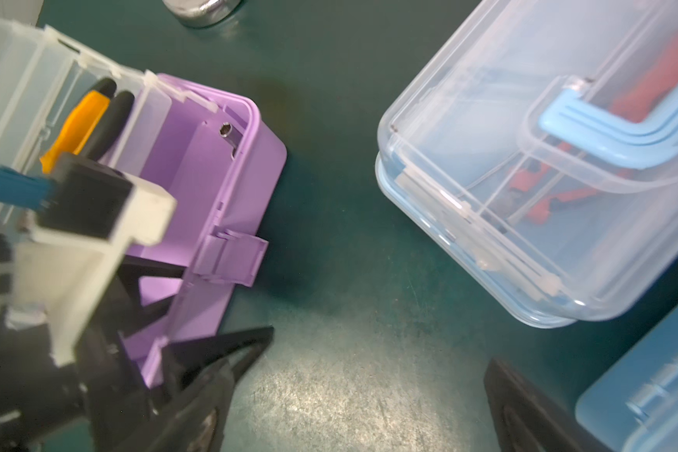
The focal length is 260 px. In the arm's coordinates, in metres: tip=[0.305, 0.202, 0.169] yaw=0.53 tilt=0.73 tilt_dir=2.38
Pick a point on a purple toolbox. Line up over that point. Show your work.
Purple toolbox: at (217, 157)
Where the gripper would land: (390, 328)
Gap right in the image ≈ -0.211 m
Gap up in the image ≈ 0.183 m
Image right, in the arm's axes = (cos(yaw), sin(yaw)) = (cos(0.53), sin(0.53)) = (0.863, 0.506)
Image up, in the arm's axes = (-sin(yaw), cos(yaw)) = (-0.506, 0.863)
Move = gap right × image right + gap up × image up = -0.211 × (0.863, 0.506) + 0.183 × (-0.506, 0.863) = (-0.275, 0.051) m
Goal = tip + move = (0.305, 0.202) + (-0.275, 0.051) = (0.030, 0.253) m
Length of the move = √((-0.275)² + 0.051²) = 0.280 m
Lined up to begin with (within 0.02 m)? 0.280 ≥ 0.02, so no
